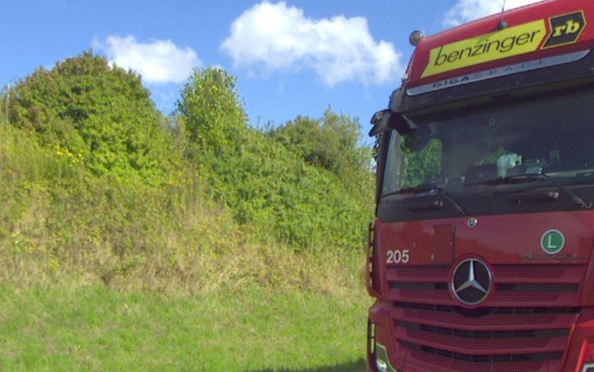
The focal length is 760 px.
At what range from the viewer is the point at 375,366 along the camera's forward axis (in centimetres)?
677

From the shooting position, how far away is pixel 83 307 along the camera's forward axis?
1583 cm

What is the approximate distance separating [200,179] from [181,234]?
12.4 feet

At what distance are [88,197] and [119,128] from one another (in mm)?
4292

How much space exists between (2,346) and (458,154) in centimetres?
945

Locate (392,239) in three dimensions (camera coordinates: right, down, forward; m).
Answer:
(0.82, 0.46, 6.75)

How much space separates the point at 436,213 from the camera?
6.40 meters

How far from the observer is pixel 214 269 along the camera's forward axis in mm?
19815

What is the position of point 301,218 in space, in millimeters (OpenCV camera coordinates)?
(99, 983, 24010)

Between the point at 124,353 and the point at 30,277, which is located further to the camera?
the point at 30,277

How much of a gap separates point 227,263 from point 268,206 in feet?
14.8

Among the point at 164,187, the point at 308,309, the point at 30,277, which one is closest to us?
the point at 30,277

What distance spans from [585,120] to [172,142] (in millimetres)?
18692

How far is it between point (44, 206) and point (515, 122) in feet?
44.3

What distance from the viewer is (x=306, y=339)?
18.6 metres

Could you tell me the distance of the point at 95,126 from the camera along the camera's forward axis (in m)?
22.7

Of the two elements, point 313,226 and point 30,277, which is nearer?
point 30,277

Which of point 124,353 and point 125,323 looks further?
point 125,323

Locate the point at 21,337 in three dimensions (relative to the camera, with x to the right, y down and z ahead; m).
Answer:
(-5.24, 2.75, 13.95)

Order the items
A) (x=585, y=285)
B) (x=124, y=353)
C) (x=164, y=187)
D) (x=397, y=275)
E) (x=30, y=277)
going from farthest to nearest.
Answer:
(x=164, y=187)
(x=30, y=277)
(x=124, y=353)
(x=397, y=275)
(x=585, y=285)

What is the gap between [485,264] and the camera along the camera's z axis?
6058 mm

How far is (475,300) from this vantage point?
6054 millimetres

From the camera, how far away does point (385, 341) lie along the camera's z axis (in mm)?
6759
